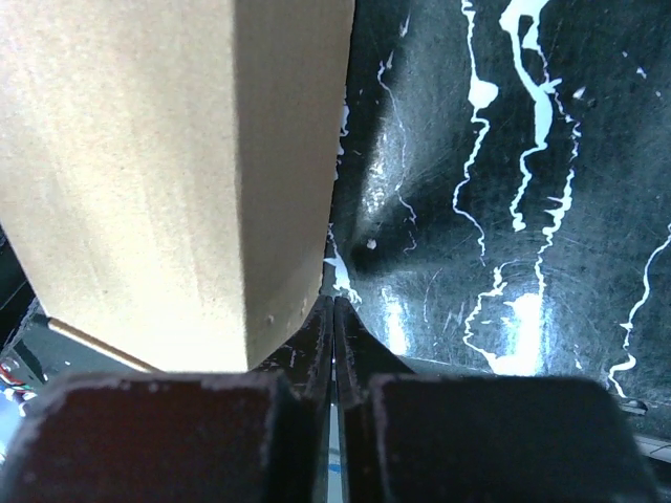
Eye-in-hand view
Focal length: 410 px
Between the surface at (486, 196) and the surface at (546, 22), which is nearer the lens? Return JSON. -> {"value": "surface at (546, 22)"}
distance the surface at (546, 22) and the surface at (315, 297)
Report lengths in m. Return JSON. -> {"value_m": 0.108}
Has the surface at (492, 368) got more than 0.07 metres of space between it and the camera? Return JSON. -> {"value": true}
